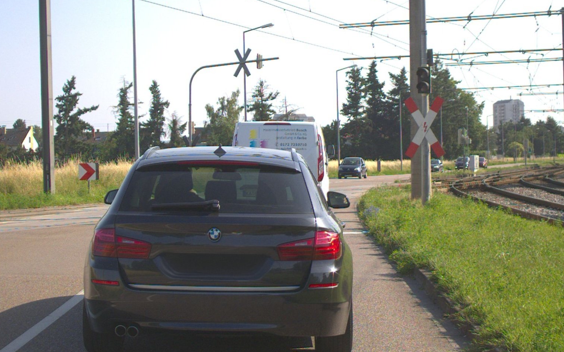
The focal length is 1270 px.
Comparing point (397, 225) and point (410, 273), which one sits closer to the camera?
point (410, 273)

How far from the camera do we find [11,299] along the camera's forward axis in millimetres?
12093

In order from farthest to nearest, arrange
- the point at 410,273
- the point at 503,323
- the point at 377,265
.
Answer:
the point at 377,265 → the point at 410,273 → the point at 503,323

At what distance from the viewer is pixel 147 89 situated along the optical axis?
45.5 m

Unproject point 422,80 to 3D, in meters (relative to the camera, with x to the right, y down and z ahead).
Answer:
(3.24, -2.18, 29.34)

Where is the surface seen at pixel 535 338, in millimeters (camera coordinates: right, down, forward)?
(1681, 1074, 8503)

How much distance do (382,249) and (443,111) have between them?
8.36 metres

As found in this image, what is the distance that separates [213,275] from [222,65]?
158 ft

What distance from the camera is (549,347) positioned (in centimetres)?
794

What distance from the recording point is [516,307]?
1006 centimetres

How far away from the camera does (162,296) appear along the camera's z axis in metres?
7.83

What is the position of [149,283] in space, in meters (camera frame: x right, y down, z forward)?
(-0.82, 0.66, 7.88)

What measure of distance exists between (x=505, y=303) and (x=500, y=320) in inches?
24.0

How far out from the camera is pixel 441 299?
1234cm

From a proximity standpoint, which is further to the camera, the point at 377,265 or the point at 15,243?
the point at 15,243

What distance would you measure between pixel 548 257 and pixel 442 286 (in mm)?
1216

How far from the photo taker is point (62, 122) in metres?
35.4

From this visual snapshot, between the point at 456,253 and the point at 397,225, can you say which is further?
the point at 397,225

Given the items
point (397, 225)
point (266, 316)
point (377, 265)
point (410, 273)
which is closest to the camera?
point (266, 316)

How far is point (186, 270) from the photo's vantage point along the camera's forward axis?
794 centimetres

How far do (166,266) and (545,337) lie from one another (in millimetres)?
2646

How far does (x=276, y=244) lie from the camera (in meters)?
7.91

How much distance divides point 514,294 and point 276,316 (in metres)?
3.30
